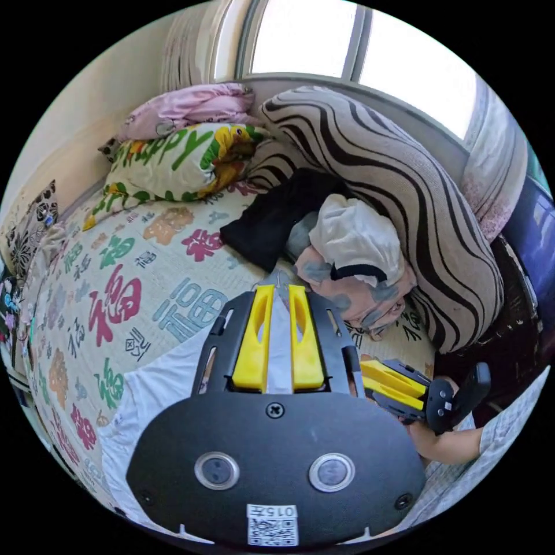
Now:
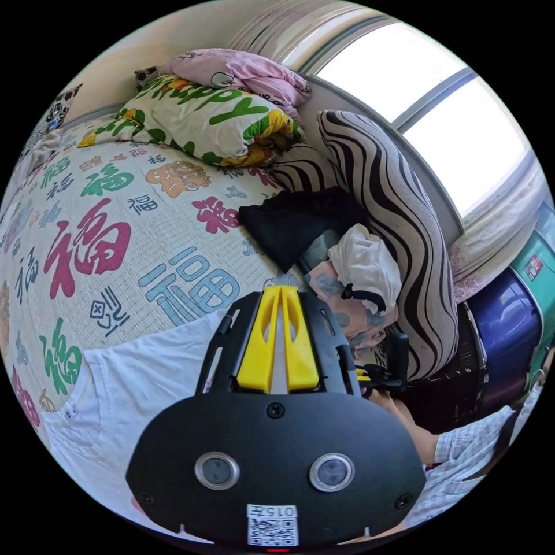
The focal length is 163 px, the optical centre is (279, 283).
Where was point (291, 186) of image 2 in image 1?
[269, 185]
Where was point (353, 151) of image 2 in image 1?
[300, 126]
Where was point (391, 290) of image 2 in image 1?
[384, 254]
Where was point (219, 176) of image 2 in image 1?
[201, 207]
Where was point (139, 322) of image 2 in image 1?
[157, 346]
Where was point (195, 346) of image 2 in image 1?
[196, 356]
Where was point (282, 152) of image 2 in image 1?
[251, 158]
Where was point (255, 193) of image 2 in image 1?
[236, 208]
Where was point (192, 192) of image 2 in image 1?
[180, 233]
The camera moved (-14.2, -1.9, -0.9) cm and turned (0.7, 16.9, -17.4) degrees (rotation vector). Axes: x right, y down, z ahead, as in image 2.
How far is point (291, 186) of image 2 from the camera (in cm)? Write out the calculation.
Match in image 1: (269, 185)
Lens distortion: too large to triangulate
Estimated depth: about 60.9 cm
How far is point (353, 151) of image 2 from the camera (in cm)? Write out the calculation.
Match in image 1: (300, 126)
Lens distortion: too large to triangulate
Estimated depth: about 38.5 cm
